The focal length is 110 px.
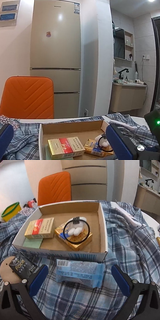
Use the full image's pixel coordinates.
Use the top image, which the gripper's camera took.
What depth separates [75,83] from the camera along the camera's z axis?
1.15 metres

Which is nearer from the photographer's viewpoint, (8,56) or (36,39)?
(36,39)

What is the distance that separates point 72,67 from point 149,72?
62.44 inches

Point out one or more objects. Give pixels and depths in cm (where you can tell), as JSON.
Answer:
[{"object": "red-and-gold carton", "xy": [66, 149], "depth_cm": 22.8}, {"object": "orange chair", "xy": [28, 96], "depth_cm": 60.5}, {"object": "shallow cardboard box", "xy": [41, 144]}, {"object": "black hair tie", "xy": [103, 141]}, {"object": "gold pack", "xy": [93, 149], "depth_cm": 25.2}]

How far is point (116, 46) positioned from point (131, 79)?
2.423 feet

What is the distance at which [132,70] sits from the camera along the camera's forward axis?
6.935 feet

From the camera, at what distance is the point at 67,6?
104.5 centimetres

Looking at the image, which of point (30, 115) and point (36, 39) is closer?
point (30, 115)

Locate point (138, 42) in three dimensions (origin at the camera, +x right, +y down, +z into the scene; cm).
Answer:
(129.9, -83.2, 203.5)

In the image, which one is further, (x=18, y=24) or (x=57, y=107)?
(x=18, y=24)

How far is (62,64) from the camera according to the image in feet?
3.56

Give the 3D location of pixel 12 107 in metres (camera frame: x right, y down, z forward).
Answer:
(-0.426, 0.173, 0.581)

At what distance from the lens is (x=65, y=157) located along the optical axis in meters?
0.22

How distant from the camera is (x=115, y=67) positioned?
6.404 feet

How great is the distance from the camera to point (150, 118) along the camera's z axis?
0.14 m

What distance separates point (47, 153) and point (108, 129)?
8.23 inches

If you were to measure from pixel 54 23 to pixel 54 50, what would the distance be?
0.992ft

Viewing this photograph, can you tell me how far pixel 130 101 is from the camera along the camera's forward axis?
5.189 ft
